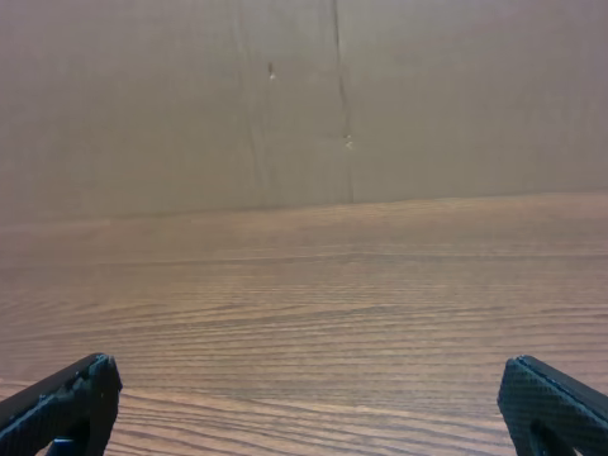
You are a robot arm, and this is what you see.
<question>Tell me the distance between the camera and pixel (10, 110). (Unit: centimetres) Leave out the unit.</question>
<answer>69.9</answer>
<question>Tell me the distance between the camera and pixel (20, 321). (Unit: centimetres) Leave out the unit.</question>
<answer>48.8</answer>
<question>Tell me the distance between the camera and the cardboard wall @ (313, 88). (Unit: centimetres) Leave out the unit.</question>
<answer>57.9</answer>
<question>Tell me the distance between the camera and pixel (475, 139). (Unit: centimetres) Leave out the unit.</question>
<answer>56.3</answer>
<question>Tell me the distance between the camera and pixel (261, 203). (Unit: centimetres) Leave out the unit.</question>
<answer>67.9</answer>
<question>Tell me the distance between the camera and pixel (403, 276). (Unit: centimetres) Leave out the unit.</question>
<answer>44.3</answer>
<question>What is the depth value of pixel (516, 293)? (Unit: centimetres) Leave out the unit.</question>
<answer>38.9</answer>
